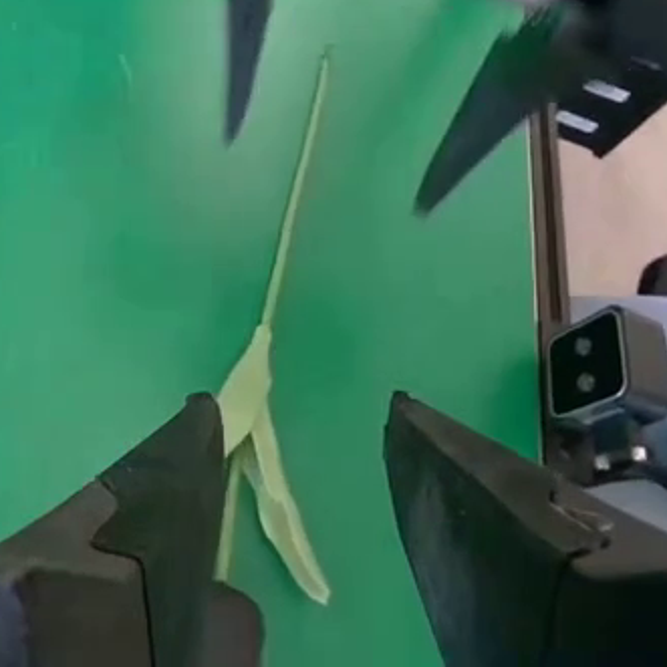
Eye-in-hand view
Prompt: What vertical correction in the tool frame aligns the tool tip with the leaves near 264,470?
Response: Down 0.094 m.

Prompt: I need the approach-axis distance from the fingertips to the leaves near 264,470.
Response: Roughly 0.128 m.

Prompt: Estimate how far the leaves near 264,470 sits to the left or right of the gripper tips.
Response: Left 0.005 m.

